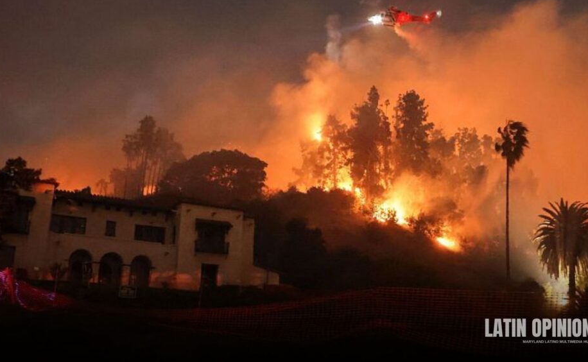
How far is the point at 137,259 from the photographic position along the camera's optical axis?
45.7m

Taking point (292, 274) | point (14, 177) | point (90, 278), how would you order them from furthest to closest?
point (292, 274) → point (90, 278) → point (14, 177)

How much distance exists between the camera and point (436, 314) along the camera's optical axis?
81.4 feet

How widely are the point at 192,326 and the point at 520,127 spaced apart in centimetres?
4600

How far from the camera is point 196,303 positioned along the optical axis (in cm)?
3485

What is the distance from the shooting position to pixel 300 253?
5623cm

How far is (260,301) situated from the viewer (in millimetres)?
37688

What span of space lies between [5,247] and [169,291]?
1202cm

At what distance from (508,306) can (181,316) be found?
534 inches

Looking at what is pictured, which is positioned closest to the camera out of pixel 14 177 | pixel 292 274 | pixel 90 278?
pixel 14 177

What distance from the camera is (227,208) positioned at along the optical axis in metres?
49.5

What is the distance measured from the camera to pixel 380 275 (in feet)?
162

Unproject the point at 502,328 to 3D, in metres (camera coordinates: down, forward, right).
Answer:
(5.21, 20.02, 7.36)

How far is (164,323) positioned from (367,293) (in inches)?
319

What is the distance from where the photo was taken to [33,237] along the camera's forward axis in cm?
4113

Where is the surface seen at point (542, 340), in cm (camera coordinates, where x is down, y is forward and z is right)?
(533, 1894, 830)

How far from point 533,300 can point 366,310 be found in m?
6.68

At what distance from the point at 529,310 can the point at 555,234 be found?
38247mm

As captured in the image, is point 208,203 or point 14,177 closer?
point 14,177

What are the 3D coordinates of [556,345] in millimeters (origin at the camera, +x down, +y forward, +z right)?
(5429, 18703, 8643)

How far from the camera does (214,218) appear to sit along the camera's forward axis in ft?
160

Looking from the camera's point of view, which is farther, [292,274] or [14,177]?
[292,274]
